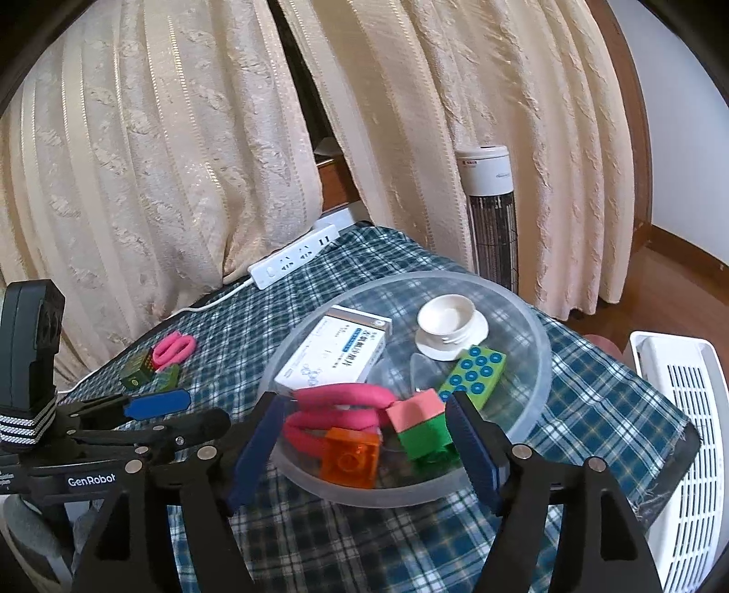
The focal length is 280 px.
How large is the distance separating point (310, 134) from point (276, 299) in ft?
1.316

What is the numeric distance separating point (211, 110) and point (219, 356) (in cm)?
47.5

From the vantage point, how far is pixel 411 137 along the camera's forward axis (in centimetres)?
43.3

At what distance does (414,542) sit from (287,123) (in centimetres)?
54.9

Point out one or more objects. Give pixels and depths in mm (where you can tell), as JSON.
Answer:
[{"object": "white medicine box", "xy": [335, 361], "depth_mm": 228}, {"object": "pink-and-green block", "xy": [424, 424], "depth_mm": 148}, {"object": "clear bowl", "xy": [538, 365]}, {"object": "orange brick", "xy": [351, 459], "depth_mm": 148}, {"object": "white cup", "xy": [451, 324]}, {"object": "pink hair band", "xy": [340, 402]}]

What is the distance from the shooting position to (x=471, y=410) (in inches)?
3.78

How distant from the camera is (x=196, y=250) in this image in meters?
0.450

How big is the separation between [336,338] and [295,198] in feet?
1.003

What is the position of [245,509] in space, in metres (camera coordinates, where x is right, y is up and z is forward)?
(-0.090, -0.140, 0.161)

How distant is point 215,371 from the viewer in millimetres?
320

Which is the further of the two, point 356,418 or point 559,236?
point 559,236

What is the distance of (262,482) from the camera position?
178mm

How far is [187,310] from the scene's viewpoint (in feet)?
1.798

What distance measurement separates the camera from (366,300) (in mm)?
291

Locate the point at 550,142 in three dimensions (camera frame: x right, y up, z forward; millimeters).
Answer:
(556, 540, 586)

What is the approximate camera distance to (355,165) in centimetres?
51.3

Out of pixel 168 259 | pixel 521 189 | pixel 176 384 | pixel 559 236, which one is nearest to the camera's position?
pixel 176 384

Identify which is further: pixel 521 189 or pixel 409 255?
pixel 521 189
